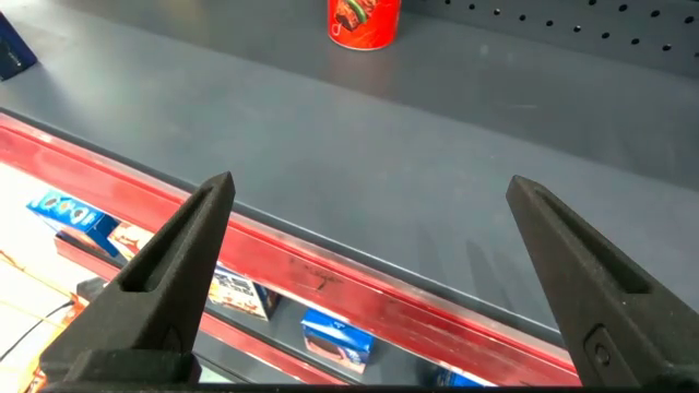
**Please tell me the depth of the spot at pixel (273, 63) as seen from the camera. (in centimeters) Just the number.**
32.4

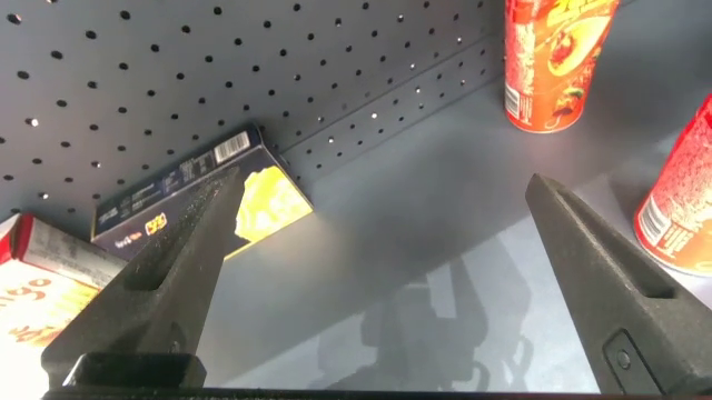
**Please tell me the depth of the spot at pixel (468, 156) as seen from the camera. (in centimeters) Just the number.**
35.9

